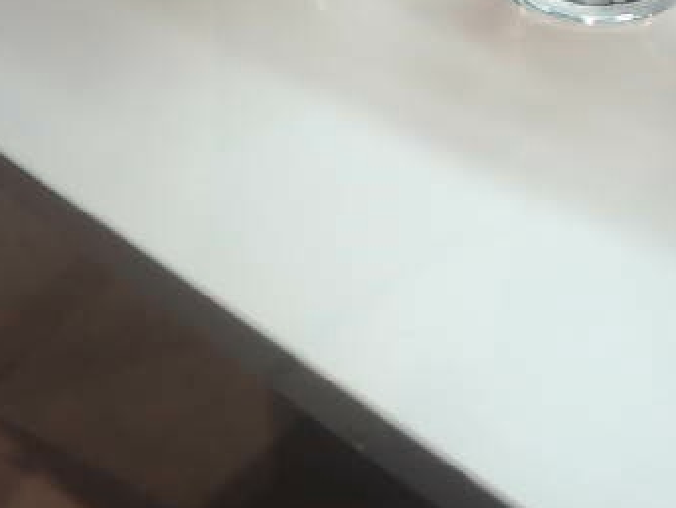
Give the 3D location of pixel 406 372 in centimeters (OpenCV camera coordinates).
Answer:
(1.6, 2.8, 20.9)

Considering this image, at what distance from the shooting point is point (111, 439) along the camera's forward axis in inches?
44.53

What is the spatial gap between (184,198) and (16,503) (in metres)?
0.946

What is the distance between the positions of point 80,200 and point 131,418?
934mm

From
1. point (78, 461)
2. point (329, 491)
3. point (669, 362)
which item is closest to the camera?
point (669, 362)

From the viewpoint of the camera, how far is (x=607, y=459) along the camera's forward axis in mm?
188

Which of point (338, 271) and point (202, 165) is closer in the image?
point (338, 271)

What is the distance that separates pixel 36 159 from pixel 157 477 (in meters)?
0.870

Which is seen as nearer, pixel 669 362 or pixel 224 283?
pixel 669 362

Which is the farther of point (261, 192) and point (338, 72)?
point (338, 72)

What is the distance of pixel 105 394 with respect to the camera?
1182 millimetres

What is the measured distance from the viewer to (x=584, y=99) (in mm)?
273

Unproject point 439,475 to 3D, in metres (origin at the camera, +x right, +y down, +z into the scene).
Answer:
(0.022, 0.049, 0.196)

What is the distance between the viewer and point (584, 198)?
243 mm

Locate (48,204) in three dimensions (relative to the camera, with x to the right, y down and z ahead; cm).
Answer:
(-8.4, -1.4, 27.1)

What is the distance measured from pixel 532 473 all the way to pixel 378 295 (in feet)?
0.202

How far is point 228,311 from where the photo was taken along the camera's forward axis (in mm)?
228

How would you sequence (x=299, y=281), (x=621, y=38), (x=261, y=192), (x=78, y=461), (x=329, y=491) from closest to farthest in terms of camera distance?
(x=299, y=281), (x=261, y=192), (x=621, y=38), (x=329, y=491), (x=78, y=461)

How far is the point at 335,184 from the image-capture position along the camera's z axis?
25.6 centimetres

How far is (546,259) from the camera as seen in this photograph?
0.229 meters

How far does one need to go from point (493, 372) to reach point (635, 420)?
3.4cm

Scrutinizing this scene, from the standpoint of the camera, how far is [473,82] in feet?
0.931

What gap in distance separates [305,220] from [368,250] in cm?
2.1
